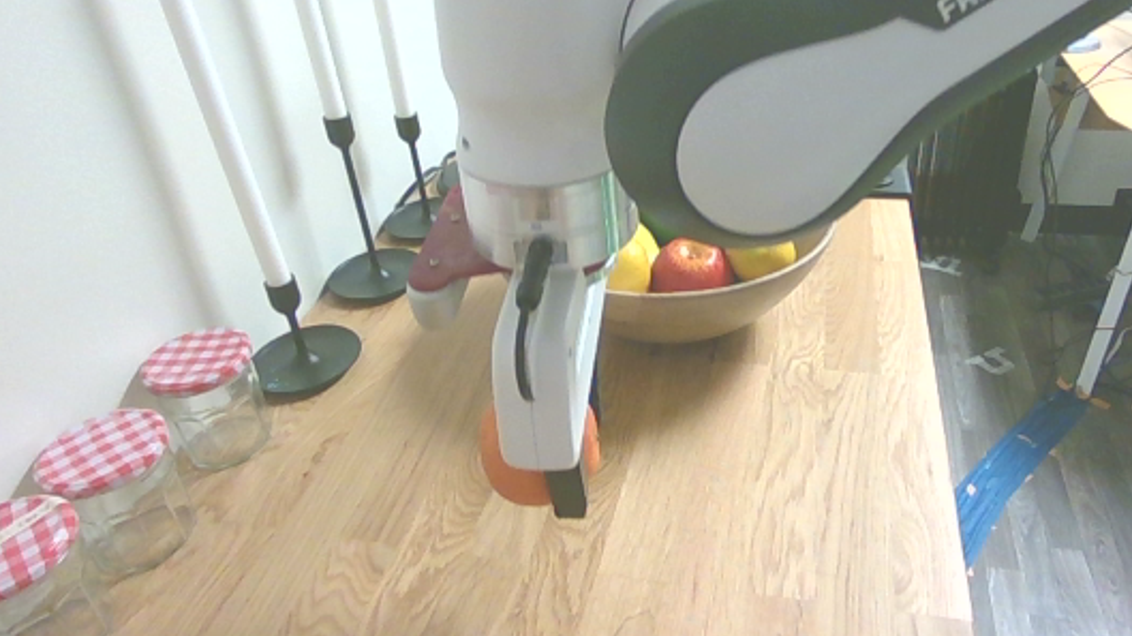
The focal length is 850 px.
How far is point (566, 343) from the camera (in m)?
0.374
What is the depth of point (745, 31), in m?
0.272
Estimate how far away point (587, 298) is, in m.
0.449
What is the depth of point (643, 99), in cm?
28.8
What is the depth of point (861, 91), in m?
0.277
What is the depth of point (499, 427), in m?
0.388
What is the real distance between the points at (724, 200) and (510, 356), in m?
0.136
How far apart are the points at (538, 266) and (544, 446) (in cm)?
8.3
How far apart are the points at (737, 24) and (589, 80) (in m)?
0.104
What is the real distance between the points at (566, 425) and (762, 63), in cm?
19.4
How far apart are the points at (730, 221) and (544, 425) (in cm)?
14.7
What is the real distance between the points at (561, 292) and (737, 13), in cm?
16.9
